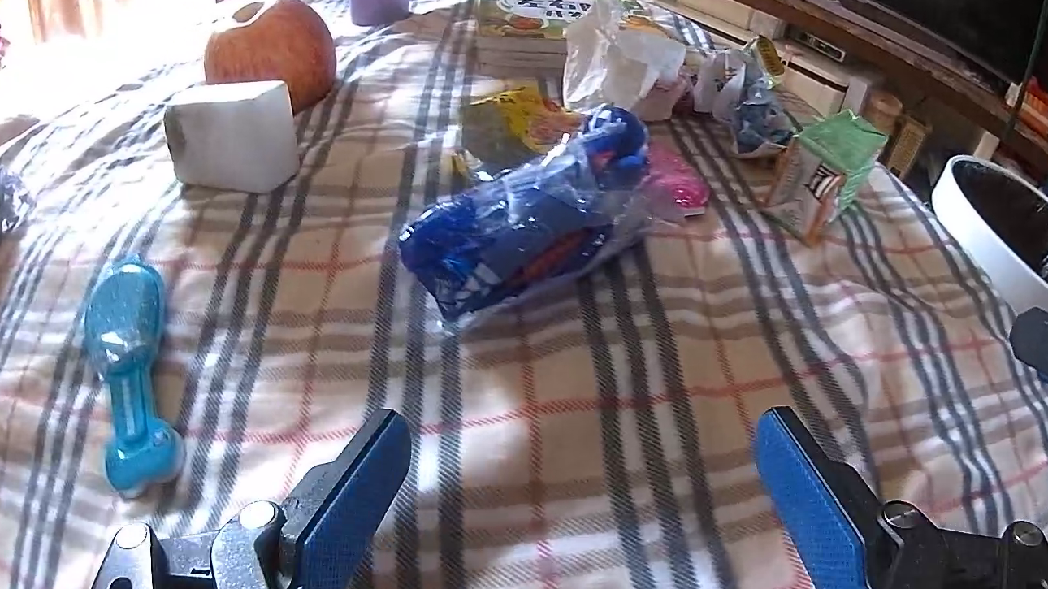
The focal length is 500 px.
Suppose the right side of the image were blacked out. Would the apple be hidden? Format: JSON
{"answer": "no"}
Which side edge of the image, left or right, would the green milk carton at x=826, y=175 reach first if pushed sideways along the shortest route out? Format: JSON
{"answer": "right"}
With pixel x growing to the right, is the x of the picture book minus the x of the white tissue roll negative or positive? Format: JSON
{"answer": "positive"}
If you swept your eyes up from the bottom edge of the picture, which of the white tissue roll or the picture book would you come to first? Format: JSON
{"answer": "the white tissue roll"}
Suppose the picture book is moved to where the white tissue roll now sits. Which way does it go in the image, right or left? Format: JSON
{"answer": "left"}
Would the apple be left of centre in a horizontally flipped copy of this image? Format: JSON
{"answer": "no"}
